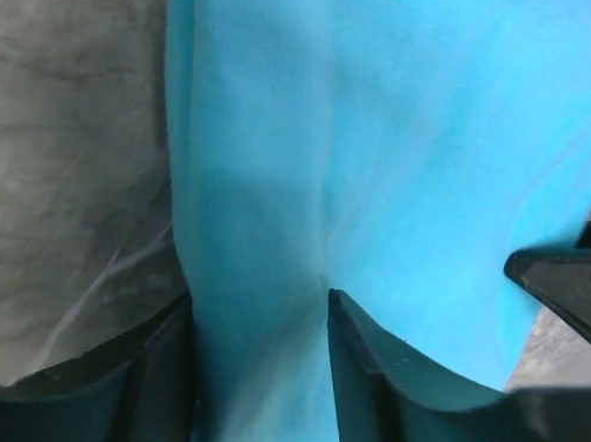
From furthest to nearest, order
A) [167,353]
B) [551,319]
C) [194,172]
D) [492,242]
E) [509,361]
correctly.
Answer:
1. [551,319]
2. [509,361]
3. [492,242]
4. [194,172]
5. [167,353]

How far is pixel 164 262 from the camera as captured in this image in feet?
0.478

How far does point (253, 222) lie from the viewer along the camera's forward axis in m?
0.133

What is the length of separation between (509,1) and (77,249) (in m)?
0.154

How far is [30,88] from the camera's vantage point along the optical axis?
0.107 metres

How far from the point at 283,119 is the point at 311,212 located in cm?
3.1

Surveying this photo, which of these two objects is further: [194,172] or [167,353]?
[194,172]

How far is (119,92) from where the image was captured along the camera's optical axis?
0.388 ft

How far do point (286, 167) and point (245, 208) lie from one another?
0.67 inches

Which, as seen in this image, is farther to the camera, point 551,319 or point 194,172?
point 551,319

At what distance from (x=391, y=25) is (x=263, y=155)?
53mm

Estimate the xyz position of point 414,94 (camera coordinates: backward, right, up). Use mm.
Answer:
(-150, 38, 40)

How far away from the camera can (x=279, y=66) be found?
0.124 m

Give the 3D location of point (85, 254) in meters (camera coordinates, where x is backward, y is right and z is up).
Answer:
(-0.131, -0.060, -0.010)

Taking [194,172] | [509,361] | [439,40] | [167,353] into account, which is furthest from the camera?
[509,361]

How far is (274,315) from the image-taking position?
0.476 feet

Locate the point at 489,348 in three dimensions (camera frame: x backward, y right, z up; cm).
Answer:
(-23.5, 10.0, -6.6)

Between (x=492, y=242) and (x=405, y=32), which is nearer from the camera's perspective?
(x=405, y=32)

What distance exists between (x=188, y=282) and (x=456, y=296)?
0.419 feet

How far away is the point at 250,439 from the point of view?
6.28 inches

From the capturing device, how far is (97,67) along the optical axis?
0.371ft

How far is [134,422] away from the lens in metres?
0.078

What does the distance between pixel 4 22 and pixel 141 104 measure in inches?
1.34
